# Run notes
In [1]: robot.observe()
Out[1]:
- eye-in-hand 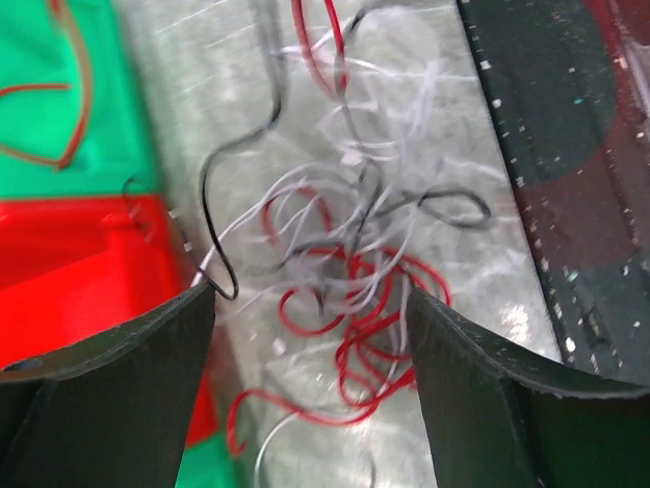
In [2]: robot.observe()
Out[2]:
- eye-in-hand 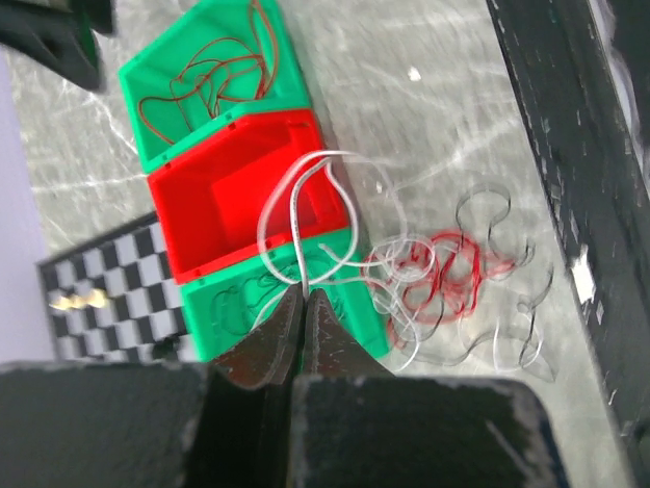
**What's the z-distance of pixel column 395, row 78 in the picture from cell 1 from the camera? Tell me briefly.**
Somewhere near 21.4 cm.

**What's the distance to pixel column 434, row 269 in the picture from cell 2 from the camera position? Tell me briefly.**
Maybe 37.1 cm.

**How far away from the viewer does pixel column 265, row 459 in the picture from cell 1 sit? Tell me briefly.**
Somewhere near 21.2 cm.

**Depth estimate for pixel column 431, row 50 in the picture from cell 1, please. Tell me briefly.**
Depth: 21.2 cm.

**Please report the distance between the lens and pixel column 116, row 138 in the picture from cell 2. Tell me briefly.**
Around 55.8 cm.

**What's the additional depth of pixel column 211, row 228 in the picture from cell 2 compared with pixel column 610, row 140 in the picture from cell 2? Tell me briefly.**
About 16.1 cm further away.

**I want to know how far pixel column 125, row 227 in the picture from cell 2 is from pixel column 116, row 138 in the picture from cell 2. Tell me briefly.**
It's about 12.8 cm.

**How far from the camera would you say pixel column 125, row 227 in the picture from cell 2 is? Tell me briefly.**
The depth is 53.2 cm.

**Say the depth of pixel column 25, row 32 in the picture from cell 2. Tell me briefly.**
Somewhere near 22.6 cm.

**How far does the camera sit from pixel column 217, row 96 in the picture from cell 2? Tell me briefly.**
Roughly 46.9 cm.

